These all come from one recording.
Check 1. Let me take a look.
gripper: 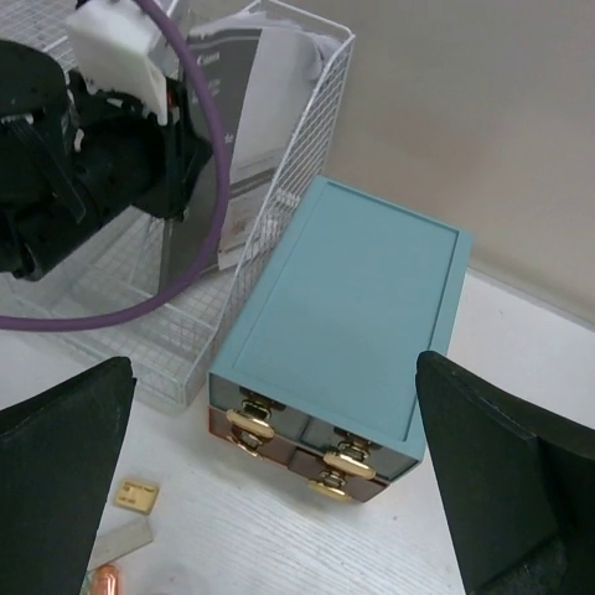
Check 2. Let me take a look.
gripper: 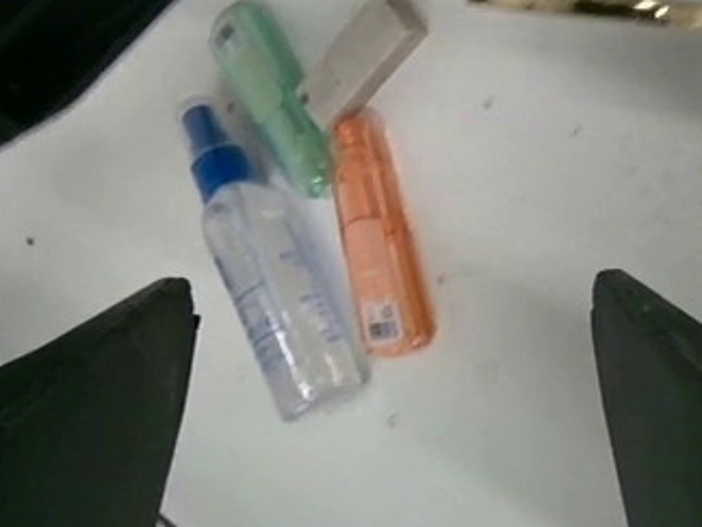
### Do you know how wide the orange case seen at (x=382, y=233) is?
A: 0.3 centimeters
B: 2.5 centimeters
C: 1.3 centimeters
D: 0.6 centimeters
B: 2.5 centimeters

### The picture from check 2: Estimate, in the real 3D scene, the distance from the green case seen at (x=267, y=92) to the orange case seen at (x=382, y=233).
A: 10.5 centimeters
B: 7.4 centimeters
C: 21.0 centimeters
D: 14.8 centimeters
B: 7.4 centimeters

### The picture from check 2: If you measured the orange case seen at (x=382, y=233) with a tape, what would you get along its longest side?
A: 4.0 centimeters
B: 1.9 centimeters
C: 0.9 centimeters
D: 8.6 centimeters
D: 8.6 centimeters

